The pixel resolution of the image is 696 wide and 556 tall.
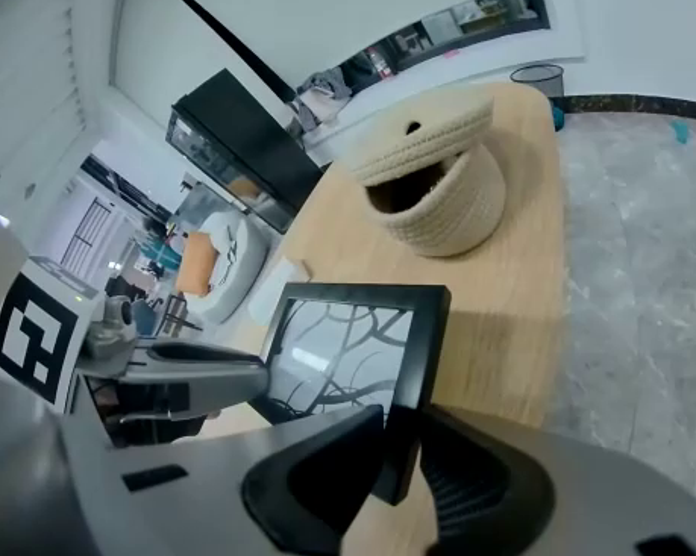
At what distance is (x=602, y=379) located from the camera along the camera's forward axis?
0.27 m

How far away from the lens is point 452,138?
0.425 feet

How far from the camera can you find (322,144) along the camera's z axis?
62.78 inches

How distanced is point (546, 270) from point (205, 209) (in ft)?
11.35

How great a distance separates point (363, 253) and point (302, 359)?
17.5cm

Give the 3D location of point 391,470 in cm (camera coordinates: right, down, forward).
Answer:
(1.8, 9.9, 9.3)

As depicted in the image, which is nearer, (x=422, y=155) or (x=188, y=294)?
(x=422, y=155)

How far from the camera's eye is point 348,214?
377 mm

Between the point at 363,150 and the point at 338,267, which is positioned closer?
the point at 363,150

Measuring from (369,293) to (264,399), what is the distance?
11.8cm

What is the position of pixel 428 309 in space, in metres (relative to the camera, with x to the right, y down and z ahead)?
(0.042, 0.017, 0.115)

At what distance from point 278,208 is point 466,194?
1459 millimetres

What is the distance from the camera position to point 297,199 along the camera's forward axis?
1.44 metres

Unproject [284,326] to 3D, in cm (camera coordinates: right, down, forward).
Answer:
(-5.1, 3.8, 18.1)

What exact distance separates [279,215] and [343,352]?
1539 millimetres

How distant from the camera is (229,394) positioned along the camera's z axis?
144mm

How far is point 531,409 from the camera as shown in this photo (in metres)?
0.10

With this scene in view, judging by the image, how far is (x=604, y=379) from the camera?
27.1 cm

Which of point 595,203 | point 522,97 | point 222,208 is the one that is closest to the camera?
point 522,97

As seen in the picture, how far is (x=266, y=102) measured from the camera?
1.66m

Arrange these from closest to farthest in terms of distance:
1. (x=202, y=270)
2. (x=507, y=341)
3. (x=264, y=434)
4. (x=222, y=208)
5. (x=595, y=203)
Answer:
(x=264, y=434) < (x=507, y=341) < (x=595, y=203) < (x=202, y=270) < (x=222, y=208)

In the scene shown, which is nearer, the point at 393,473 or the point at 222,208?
the point at 393,473

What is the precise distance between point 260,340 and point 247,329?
2.42 inches
